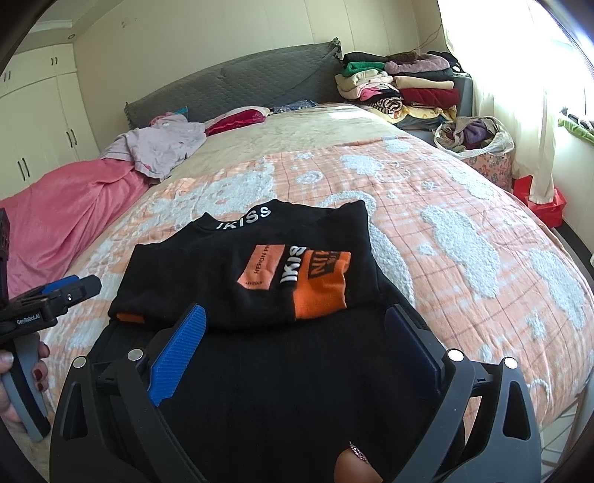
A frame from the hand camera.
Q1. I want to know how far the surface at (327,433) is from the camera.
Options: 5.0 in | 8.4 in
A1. 5.0 in

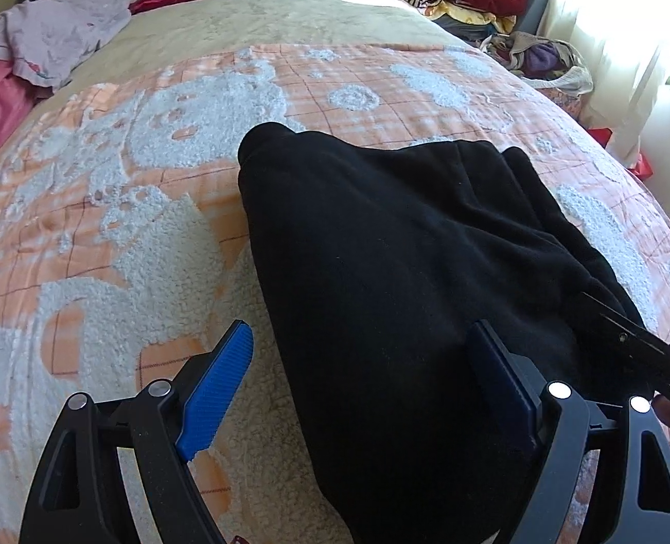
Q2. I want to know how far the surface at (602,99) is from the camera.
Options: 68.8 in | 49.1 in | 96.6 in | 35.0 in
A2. 35.0 in

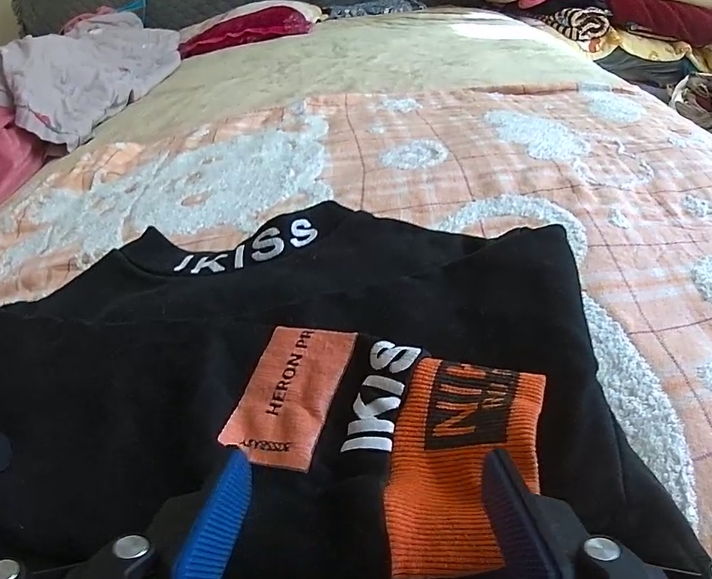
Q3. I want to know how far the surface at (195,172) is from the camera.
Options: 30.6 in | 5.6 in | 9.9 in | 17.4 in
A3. 17.4 in

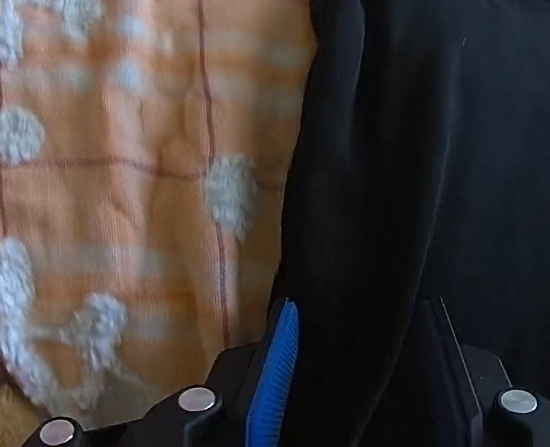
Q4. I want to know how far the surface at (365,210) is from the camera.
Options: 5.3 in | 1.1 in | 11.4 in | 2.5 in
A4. 5.3 in

